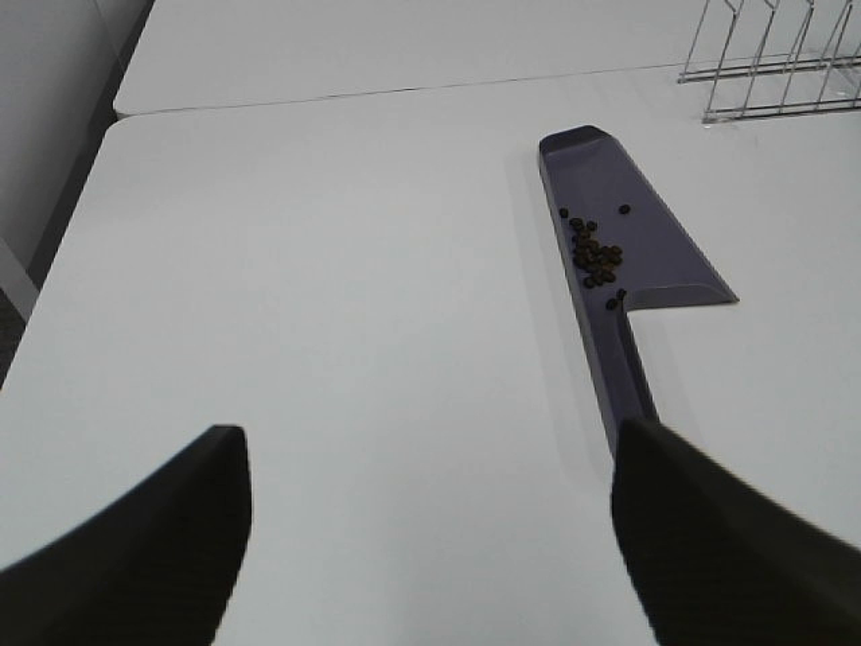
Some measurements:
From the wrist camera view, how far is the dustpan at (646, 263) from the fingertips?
roughly 42.7 centimeters
